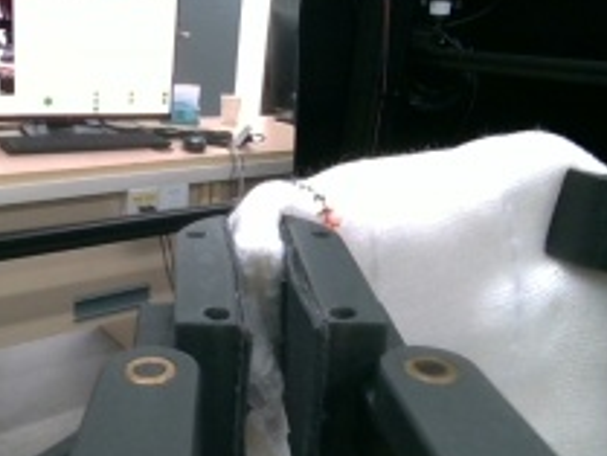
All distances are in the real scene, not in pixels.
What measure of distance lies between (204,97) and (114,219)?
1.136 m

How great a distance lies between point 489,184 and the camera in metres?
0.172

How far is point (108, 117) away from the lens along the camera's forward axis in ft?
5.582

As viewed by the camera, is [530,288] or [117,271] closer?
[530,288]

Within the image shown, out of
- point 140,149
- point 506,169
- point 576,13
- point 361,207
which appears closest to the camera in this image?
point 361,207

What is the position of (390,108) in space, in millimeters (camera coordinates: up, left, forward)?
(264, -185, 1461)

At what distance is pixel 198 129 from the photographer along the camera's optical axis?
1892mm

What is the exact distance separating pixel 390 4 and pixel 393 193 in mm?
1311

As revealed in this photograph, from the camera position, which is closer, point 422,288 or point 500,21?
point 422,288

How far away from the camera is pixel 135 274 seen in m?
1.541

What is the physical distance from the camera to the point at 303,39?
1.339m

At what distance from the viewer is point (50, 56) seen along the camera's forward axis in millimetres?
1539

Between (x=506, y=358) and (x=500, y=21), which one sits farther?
(x=500, y=21)

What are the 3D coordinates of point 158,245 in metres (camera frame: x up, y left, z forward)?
(-0.044, 0.367, 1.556)

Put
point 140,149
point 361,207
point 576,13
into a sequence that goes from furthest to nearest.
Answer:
point 140,149
point 576,13
point 361,207

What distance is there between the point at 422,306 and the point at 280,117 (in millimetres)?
2225

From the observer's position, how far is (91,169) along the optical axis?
136.0 centimetres

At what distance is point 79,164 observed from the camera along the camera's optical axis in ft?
4.534

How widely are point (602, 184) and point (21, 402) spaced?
181.1cm

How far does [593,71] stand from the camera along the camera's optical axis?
1213 mm

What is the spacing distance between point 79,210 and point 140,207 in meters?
0.158

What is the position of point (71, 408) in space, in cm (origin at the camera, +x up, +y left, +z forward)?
(-50.9, 65.1, 168.5)
